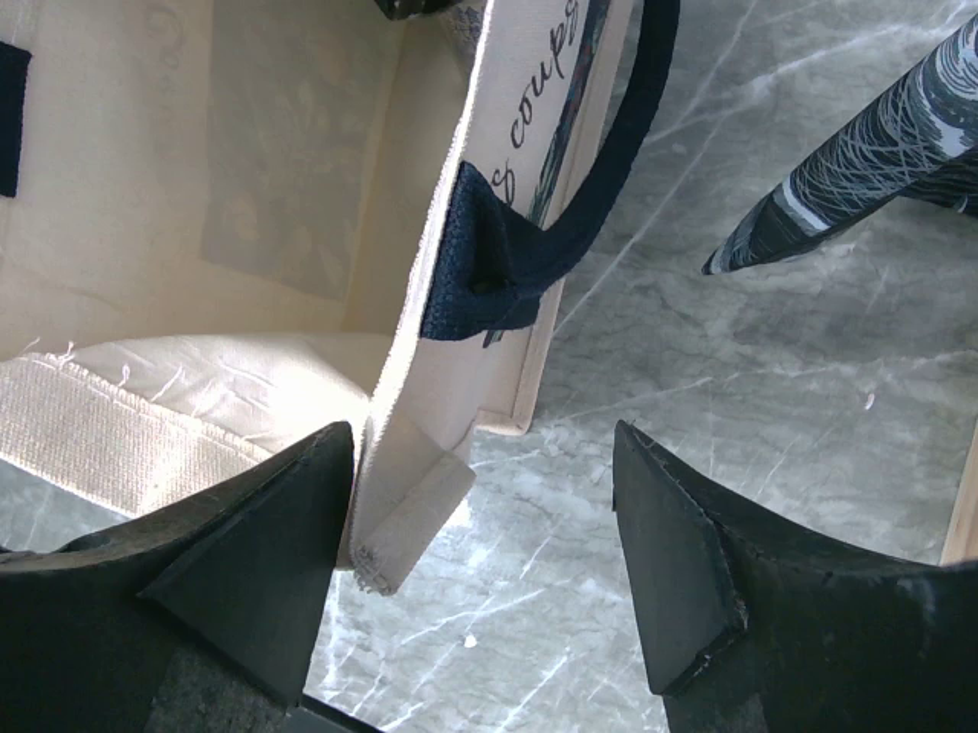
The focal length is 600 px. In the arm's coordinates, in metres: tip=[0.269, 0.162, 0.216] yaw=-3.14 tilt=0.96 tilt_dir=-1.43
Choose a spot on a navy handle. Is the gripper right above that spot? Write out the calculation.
Navy handle: pixel (500, 260)
Spot straight below the gripper: (566, 420)
Offset right in the image ~ 0.009 m (measured in the arm's xy plane; from this camera angle, the point appears left of the landing spot)
Offset up in the image ~ 0.040 m
Image right, in the arm's axes = (cos(yaw), sin(yaw)) = (cos(-3.14), sin(-3.14)) = (-1.000, -0.002)
Image up, in the arm's axes = (-sin(yaw), cos(yaw)) = (0.002, -1.000)
Move = offset right * image right + offset up * image up = 0.009 * (-1.000, -0.002) + 0.040 * (0.002, -1.000) = (-0.009, -0.040) m
Target = tip + move = (0.269, 0.162) + (-0.009, -0.040) = (0.260, 0.122) m
Length of the move = sqrt((-0.009)**2 + (-0.040)**2) = 0.041 m
Lined up (within 0.02 m)? 0.041 >= 0.02, so no
